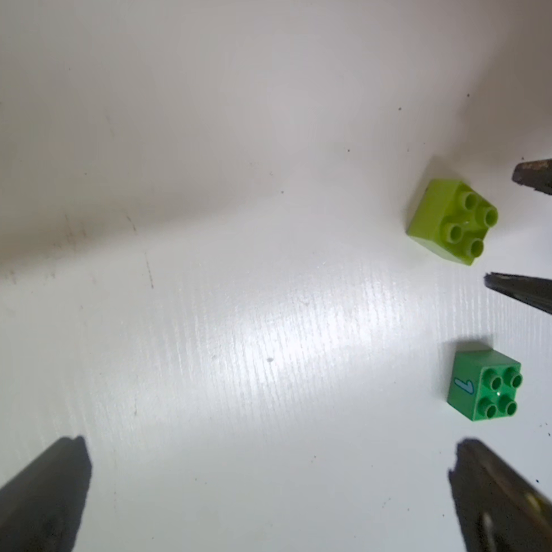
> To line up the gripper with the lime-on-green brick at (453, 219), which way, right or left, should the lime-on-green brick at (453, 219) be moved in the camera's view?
left
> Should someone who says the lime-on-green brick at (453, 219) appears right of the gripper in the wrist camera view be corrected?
no
